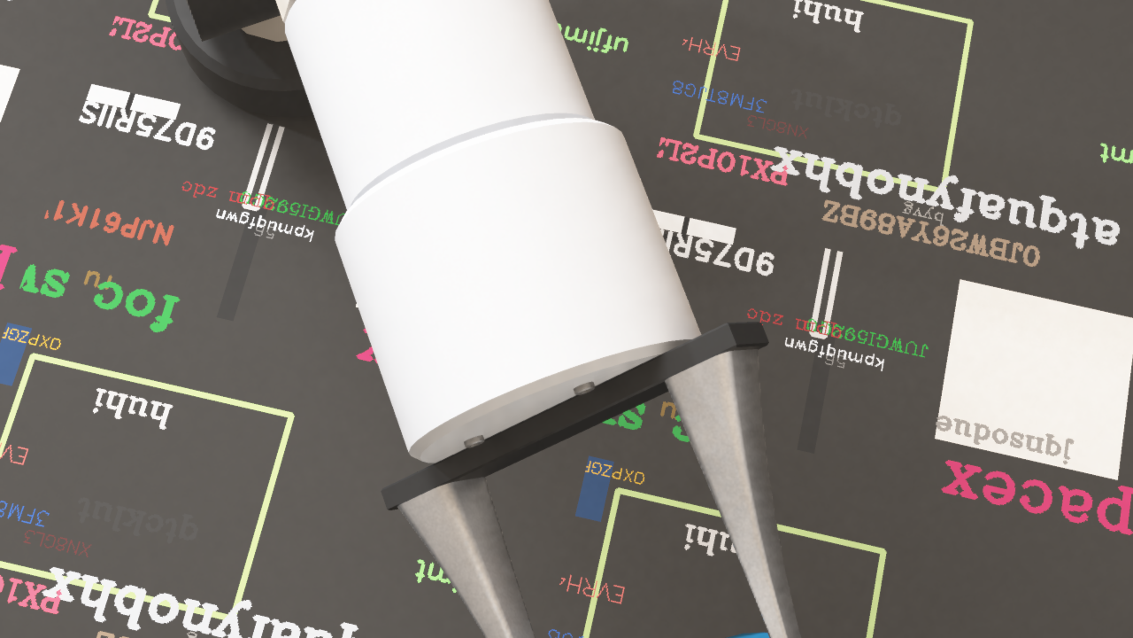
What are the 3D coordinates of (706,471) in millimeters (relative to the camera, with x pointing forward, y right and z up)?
(374, 32, -34)

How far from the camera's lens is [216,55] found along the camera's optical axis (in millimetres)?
750

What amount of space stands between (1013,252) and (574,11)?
9.36 inches

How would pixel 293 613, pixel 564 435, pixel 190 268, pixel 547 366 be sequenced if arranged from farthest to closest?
1. pixel 190 268
2. pixel 293 613
3. pixel 564 435
4. pixel 547 366

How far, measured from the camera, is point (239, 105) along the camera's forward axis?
774 millimetres

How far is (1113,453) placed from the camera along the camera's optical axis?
0.743 meters

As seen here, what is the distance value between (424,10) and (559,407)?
9.9 centimetres

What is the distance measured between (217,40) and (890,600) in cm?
39.0

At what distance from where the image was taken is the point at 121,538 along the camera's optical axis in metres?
0.714

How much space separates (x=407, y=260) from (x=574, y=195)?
0.135 feet

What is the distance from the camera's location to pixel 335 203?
0.767 meters

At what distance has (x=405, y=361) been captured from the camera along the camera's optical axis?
1.256ft

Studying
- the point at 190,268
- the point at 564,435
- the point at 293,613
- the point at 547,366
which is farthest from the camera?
the point at 190,268

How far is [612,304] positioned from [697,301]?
1.272ft

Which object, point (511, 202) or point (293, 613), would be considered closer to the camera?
point (511, 202)

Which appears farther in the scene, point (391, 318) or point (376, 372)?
point (376, 372)

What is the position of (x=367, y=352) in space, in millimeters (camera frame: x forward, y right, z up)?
(745, -89, -15)

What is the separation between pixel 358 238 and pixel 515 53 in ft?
0.189

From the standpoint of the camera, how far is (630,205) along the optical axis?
1.281 ft

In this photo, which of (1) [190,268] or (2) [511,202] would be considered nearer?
(2) [511,202]

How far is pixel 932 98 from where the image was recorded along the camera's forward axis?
795mm

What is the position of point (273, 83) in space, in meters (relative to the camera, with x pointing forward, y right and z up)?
(0.748, -0.132, 0.106)

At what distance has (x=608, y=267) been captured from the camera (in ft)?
1.236
